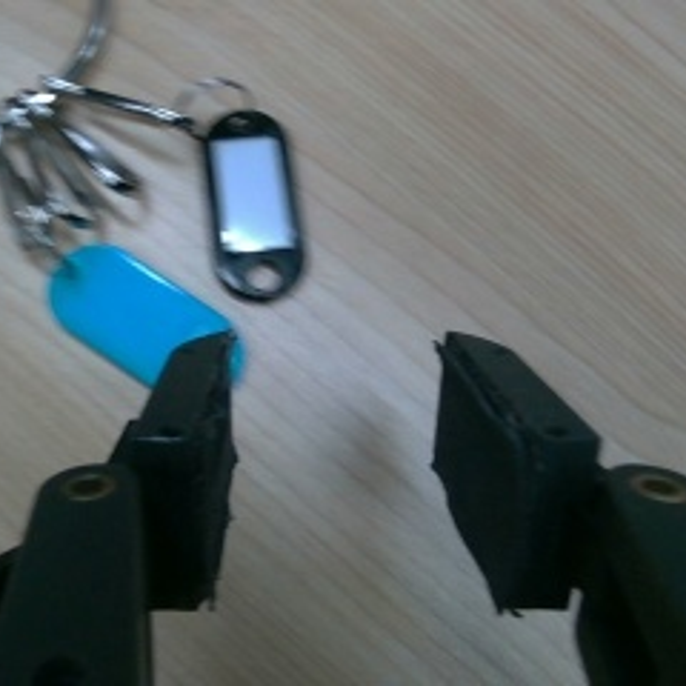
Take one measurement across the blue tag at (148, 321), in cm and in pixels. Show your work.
True size: about 2.2 cm
Endpoints: (120, 366), (173, 285)
Apparent size = sqrt((173 - 120)^2 + (366 - 285)^2) = 97 px
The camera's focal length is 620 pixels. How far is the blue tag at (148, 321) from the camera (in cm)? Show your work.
Distance from the camera = focal length * true size / apparent size = 620 * 2.2 / 97 = 14.1 cm
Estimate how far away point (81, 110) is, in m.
0.153
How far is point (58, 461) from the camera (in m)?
0.131
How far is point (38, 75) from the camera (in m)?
0.154
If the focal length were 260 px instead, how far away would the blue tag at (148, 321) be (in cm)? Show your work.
Distance from the camera = focal length * true size / apparent size = 260 * 2.2 / 97 = 5.9 cm
